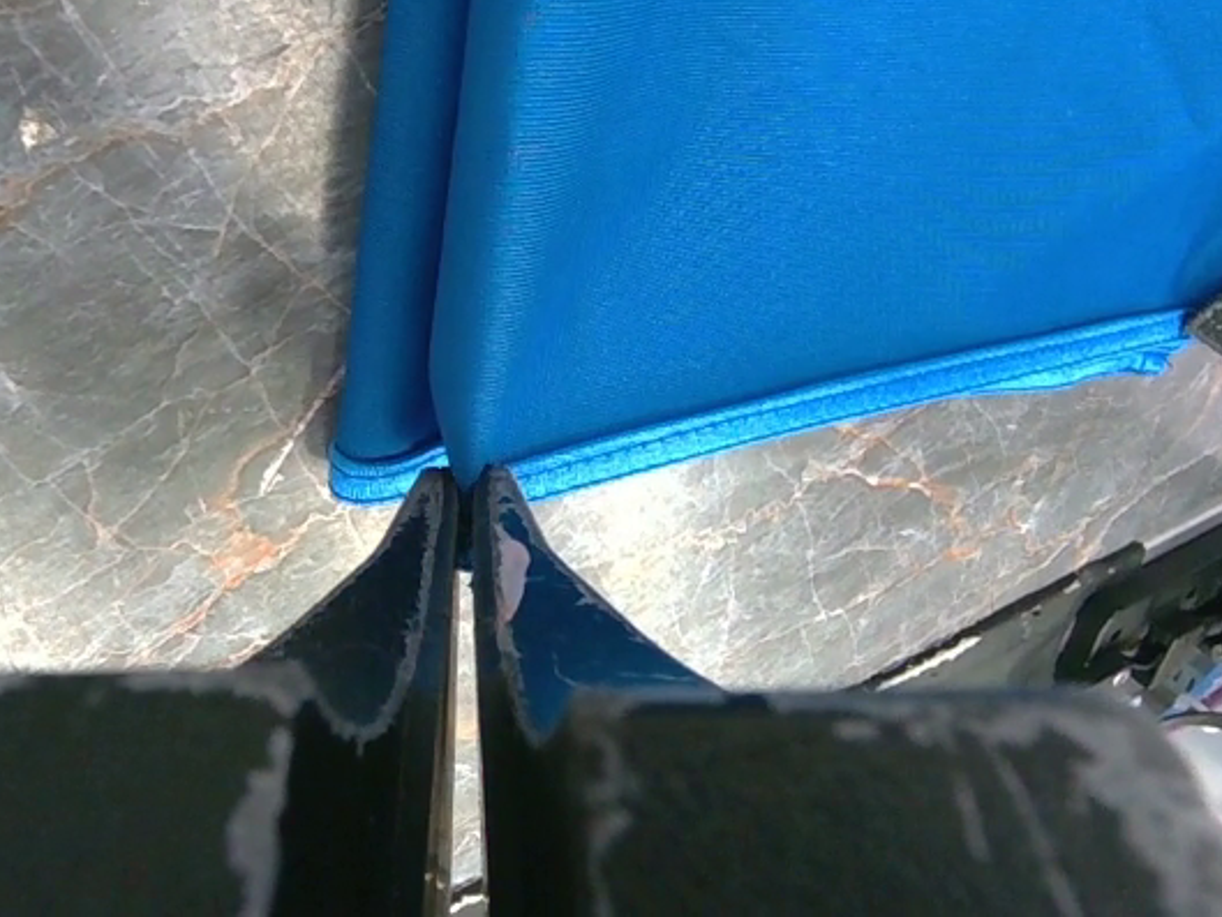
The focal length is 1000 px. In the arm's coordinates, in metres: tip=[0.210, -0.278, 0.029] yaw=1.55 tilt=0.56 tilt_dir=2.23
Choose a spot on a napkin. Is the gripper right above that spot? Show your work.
Napkin: pixel (869, 109)
Going straight down, the gripper lands at: (419, 430)
Offset right in the picture ≈ 0.086 m
Offset up in the picture ≈ 0.041 m
Picture right, in the arm's axes = (cos(yaw), sin(yaw)) = (cos(1.55), sin(1.55)) = (0.021, 1.000)
Picture up, in the arm's axes = (-sin(yaw), cos(yaw)) = (-1.000, 0.021)
Move = offset right × picture right + offset up × picture up = 0.086 × (0.021, 1.000) + 0.041 × (-1.000, 0.021) = (-0.039, 0.087) m
New position = tip + move = (0.210, -0.278) + (-0.039, 0.087) = (0.171, -0.191) m
Length of the move = √((-0.039)² + 0.087²) = 0.095 m
Lined up (within 0.02 m)? 0.095 ≥ 0.02, so no
